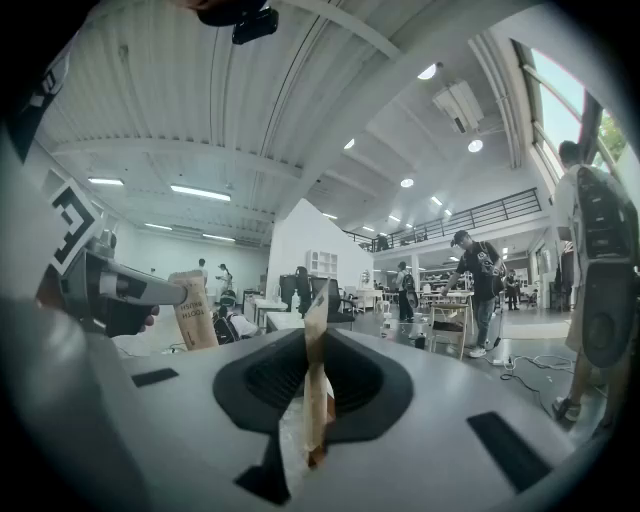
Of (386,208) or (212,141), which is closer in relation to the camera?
(212,141)

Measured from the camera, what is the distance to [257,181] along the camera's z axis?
8.196ft

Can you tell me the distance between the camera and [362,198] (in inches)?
298.61

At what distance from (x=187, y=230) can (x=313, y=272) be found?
4.80 meters

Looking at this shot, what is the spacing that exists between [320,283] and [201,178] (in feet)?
9.82

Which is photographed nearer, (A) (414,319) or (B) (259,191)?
(B) (259,191)

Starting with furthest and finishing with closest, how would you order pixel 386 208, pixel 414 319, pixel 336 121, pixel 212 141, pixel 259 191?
pixel 386 208, pixel 414 319, pixel 259 191, pixel 212 141, pixel 336 121

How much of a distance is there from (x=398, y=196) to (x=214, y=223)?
7686 millimetres

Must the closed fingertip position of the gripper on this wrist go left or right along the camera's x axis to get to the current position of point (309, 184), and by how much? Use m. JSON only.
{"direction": "left", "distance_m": 0.148}

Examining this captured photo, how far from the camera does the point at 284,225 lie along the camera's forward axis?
3656 mm

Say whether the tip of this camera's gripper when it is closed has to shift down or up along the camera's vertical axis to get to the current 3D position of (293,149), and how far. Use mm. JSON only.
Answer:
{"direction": "up", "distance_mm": 1485}

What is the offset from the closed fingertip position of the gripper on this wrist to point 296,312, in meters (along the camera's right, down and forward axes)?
(-0.274, 0.662, 1.654)

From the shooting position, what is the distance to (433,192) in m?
5.11

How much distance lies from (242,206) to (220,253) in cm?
250.4

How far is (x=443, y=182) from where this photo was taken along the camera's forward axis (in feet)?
15.28

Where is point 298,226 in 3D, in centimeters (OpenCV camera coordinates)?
(-61.8, -79.7, 435.4)

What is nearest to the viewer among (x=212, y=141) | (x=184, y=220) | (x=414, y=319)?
(x=212, y=141)

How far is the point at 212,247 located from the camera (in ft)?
15.68

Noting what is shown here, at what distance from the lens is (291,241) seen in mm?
4135

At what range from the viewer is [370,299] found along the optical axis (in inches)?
197.03

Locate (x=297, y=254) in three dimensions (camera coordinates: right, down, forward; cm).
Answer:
(-61.3, 2.1, 415.3)

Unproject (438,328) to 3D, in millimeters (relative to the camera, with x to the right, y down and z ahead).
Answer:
(1248, 786, 1256)

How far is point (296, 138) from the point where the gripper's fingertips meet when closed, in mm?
2189

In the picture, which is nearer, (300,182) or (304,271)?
(300,182)

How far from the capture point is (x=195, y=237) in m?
4.55

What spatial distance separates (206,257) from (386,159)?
25.245ft

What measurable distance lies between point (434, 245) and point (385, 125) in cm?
446.3
